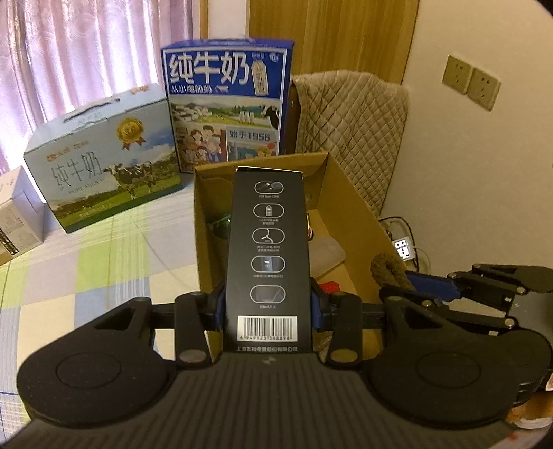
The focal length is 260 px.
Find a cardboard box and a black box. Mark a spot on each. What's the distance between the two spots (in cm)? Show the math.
Cardboard box: at (104, 158), depth ~ 36.6 cm
Black box: at (268, 273), depth ~ 12.5 cm
Offset across the image ~ 30.9 cm
Depth offset = 36.6 - 12.5 = 24.1 cm
Straight-line distance = sqrt(offset across the image**2 + depth offset**2) = sqrt(30.9**2 + 24.1**2) = 39.2 cm
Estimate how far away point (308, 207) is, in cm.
47.7
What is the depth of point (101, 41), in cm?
80.3
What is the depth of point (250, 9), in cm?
37.9
